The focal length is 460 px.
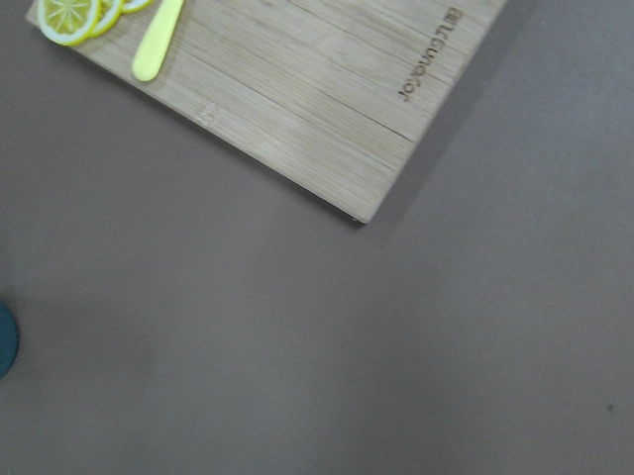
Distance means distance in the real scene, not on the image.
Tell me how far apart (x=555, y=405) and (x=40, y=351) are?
1.296 ft

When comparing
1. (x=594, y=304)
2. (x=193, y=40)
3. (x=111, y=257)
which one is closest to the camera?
(x=594, y=304)

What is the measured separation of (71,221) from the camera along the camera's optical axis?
377mm

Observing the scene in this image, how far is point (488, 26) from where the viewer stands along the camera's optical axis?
307 millimetres

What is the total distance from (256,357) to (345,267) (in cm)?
9.6

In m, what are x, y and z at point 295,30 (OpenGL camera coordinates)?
(-0.016, 0.149, -0.331)

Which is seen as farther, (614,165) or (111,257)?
(111,257)

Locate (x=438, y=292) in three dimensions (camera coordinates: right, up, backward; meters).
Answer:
(0.084, -0.040, -0.321)

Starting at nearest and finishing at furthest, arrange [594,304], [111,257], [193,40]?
[594,304] → [193,40] → [111,257]

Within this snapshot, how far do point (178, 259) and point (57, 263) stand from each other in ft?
0.354

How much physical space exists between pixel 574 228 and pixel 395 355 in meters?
0.149

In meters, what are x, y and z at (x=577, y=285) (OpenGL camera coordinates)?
(0.173, -0.033, -0.305)

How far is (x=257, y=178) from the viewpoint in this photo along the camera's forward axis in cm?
34.9

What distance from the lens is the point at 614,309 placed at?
0.300m

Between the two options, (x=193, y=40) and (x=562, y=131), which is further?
(x=193, y=40)

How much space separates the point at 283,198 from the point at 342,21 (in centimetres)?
13.3

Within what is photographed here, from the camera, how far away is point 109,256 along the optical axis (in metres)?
0.370

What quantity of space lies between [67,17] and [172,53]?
0.304ft

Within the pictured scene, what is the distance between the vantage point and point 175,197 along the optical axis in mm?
361

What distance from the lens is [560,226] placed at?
1.012 feet

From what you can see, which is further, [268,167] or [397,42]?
[268,167]

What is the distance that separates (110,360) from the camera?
36.6 centimetres

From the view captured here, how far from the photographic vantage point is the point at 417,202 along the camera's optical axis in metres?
0.326
